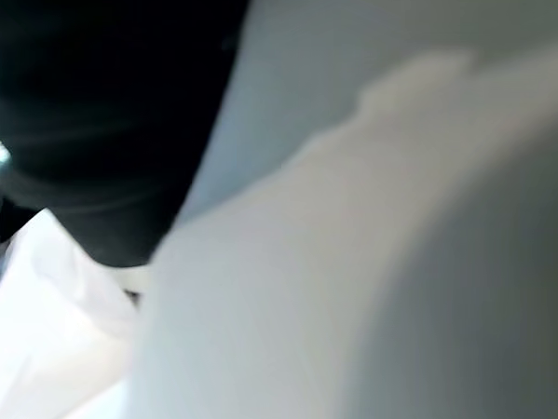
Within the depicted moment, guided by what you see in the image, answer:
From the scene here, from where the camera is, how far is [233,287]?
0.12 m

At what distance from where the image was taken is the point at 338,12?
4.98 inches

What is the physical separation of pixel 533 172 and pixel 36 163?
0.19 m

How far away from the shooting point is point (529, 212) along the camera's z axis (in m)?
0.11

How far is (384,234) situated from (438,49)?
82 mm

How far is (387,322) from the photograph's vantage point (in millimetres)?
107

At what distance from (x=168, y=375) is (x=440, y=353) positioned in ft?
0.38

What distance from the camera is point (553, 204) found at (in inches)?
4.27

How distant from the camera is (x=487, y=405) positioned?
0.322 feet

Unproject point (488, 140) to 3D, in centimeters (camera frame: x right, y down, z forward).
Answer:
(8.4, -2.8, 11.5)

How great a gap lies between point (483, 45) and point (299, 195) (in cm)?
10.0

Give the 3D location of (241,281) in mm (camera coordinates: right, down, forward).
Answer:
(-16, 31, 120)

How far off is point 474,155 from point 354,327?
0.08 m

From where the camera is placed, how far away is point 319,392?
106mm

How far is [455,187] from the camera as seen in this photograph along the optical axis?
113mm

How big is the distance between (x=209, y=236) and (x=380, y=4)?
4.96 inches

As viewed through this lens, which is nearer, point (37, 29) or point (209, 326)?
point (37, 29)

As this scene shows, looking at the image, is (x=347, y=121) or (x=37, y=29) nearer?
(x=37, y=29)

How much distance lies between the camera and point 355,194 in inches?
4.71

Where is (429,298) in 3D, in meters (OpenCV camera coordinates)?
(0.058, 0.034, 0.107)
